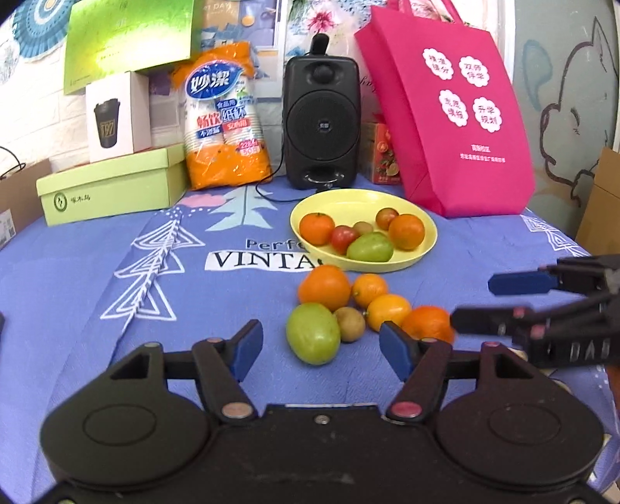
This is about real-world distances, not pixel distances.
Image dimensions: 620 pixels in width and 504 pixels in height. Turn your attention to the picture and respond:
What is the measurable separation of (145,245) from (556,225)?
127.1 cm

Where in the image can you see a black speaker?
(322,120)

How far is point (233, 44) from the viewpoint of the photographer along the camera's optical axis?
42.3 cm

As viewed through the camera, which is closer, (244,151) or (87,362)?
(87,362)

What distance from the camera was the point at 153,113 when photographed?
457 mm

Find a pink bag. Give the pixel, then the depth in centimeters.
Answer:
(453, 116), 41.3 centimeters

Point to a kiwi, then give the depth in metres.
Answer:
(350, 323), 0.210 metres

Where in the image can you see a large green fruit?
(313, 333)

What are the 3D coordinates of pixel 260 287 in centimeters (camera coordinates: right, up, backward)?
(-5.5, -2.9, -26.3)

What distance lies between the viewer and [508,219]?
436 millimetres

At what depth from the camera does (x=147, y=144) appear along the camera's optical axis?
450 mm

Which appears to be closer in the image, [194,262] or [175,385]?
[175,385]

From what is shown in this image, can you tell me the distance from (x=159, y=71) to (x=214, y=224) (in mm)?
339

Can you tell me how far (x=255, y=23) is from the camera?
1.356 ft

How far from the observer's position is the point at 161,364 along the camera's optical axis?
2.99 inches

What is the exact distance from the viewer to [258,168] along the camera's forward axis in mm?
481

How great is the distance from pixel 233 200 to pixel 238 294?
23.0 centimetres

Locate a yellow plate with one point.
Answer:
(387,202)

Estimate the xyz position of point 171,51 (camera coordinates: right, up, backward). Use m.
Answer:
(-0.246, 0.337, -0.338)

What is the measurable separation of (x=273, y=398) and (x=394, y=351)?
94 mm

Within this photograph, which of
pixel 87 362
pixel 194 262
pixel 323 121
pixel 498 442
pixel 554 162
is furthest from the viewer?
pixel 554 162

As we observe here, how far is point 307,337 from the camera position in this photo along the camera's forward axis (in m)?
0.185
